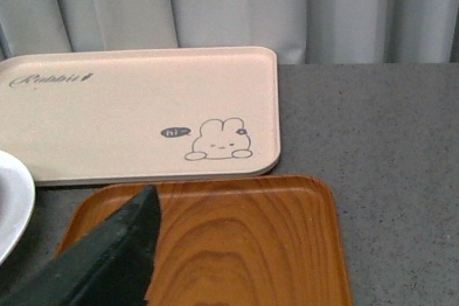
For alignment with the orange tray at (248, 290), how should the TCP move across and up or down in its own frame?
left 4.5 centimeters, then down 22.7 centimeters

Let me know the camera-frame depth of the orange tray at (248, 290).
34.1 centimeters

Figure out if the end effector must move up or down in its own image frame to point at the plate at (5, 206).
down

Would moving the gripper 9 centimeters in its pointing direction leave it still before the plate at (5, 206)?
yep

